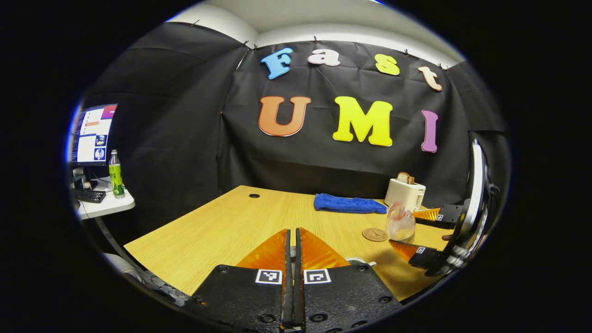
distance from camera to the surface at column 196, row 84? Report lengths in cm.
62
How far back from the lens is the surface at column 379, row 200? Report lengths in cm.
72
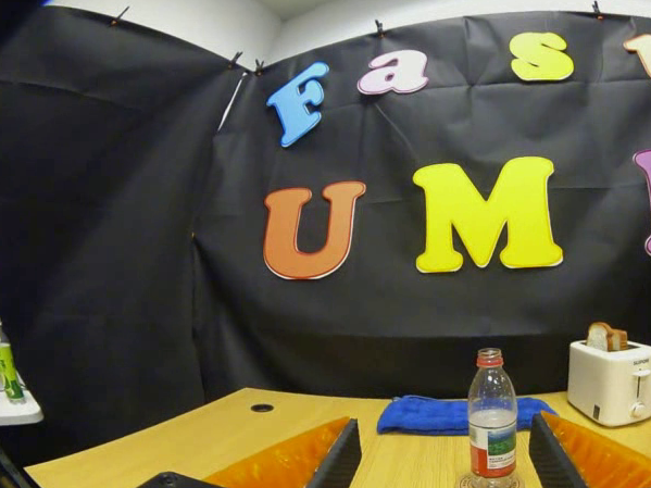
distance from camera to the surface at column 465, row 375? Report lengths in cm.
67
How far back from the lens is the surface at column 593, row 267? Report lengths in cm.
56
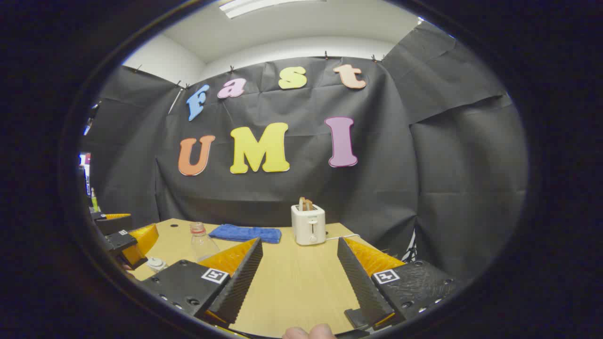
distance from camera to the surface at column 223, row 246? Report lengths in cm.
53
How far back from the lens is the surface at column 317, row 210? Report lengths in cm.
58
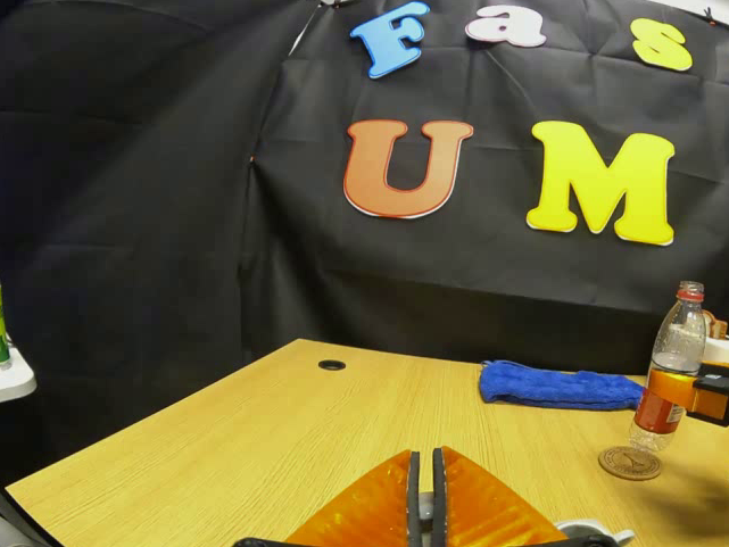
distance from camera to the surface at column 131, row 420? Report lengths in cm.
71
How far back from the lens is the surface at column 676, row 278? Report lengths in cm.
56
